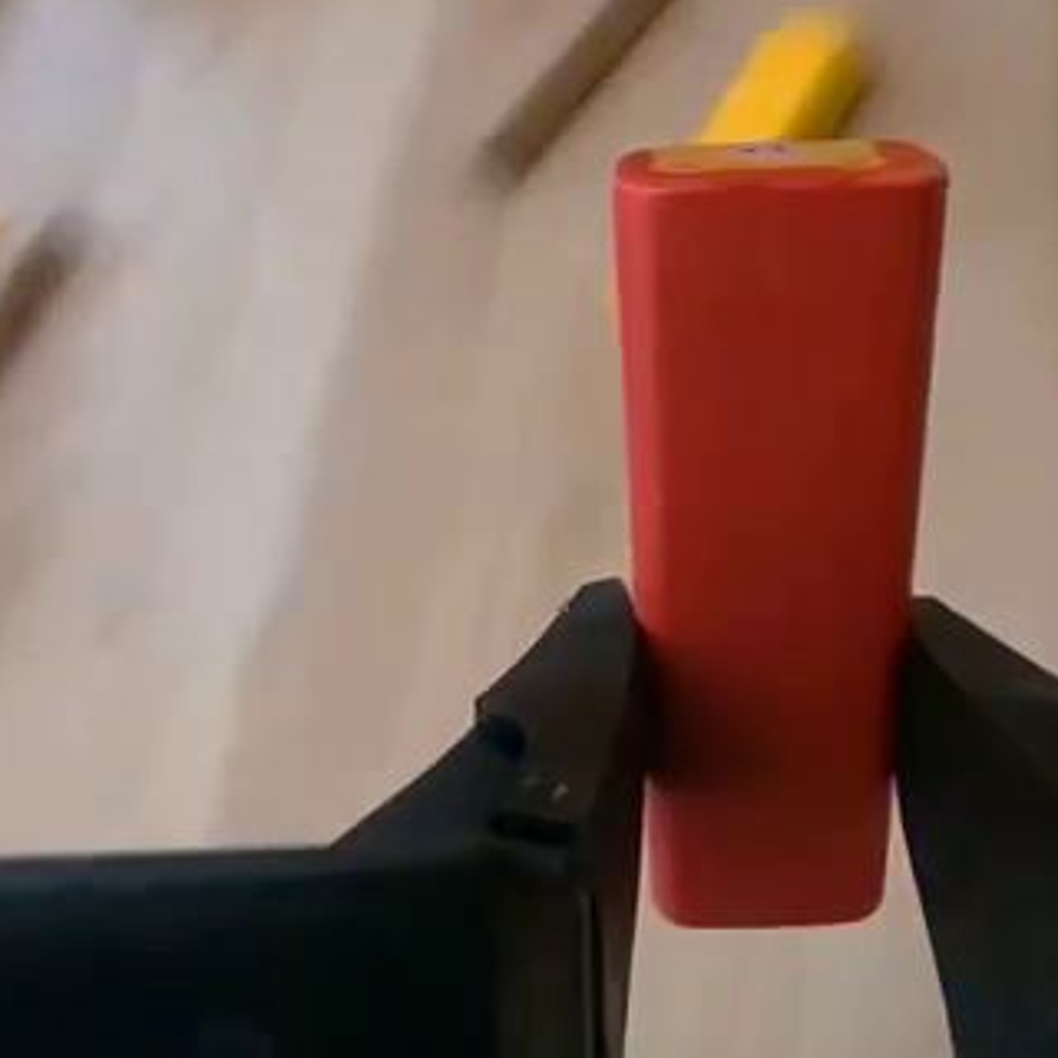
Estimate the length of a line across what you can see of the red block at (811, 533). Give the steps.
Real size ≈ 2.4 cm
Edges: (633, 533), (914, 533)
Size in pixels = 914 - 633 = 281 px
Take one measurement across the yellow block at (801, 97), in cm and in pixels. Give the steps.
Real size ≈ 2.7 cm
Edges: (746, 64), (842, 122)
Size in pixels = √((842 - 746)² + (122 - 64)²) = 112 px
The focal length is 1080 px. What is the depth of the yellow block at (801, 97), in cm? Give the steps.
Depth = focal length × real size / size in pixels = 1080 × 2.7 / 112 = 26.0 cm
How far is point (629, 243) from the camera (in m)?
0.082
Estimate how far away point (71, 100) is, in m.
0.430
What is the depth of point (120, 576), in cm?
29.3
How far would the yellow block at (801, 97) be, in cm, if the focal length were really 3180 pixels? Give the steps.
Depth = focal length × real size / size in pixels = 3180 × 2.7 / 112 = 76.7 cm
